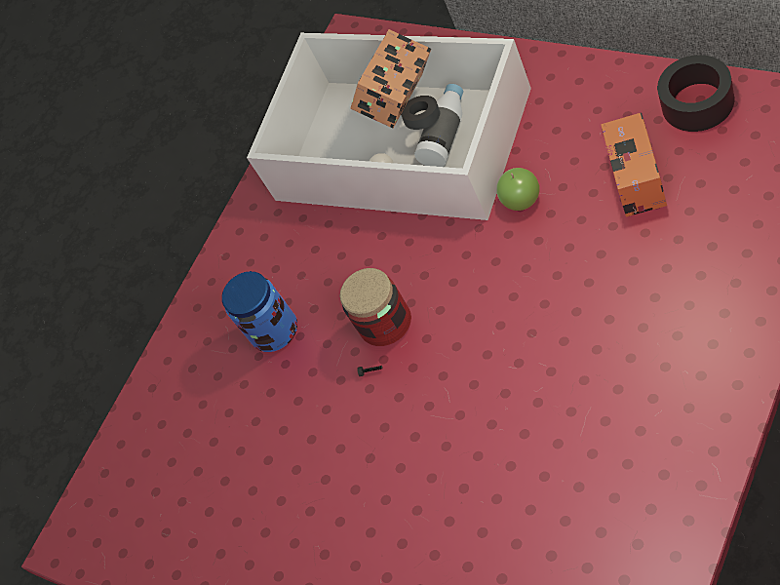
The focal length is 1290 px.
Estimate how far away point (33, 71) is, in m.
3.606
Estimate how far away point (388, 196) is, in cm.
203.1
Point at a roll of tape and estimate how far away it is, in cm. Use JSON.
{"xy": [693, 75], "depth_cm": 199.3}
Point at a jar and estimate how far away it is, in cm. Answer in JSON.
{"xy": [259, 311], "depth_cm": 191.5}
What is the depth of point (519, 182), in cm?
194.5
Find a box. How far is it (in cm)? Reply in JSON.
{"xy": [634, 165], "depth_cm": 187.7}
